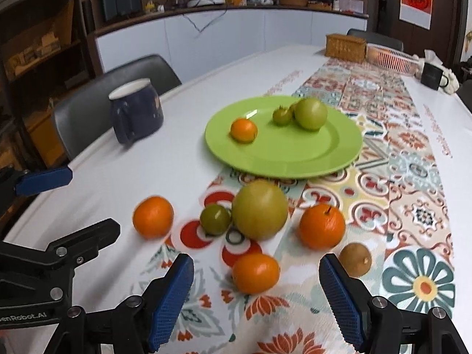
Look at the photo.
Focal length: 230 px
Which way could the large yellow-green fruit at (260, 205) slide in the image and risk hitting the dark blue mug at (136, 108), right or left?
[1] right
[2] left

[2]

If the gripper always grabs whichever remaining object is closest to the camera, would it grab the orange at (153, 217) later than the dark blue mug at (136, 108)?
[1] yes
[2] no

[2]

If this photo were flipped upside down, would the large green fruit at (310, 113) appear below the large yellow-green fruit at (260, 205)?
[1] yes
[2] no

[1]

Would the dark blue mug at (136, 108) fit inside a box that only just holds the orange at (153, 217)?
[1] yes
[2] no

[2]

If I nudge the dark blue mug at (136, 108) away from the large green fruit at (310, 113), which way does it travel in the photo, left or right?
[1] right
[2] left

[2]

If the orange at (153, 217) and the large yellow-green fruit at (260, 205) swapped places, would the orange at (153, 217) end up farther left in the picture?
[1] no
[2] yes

[1]

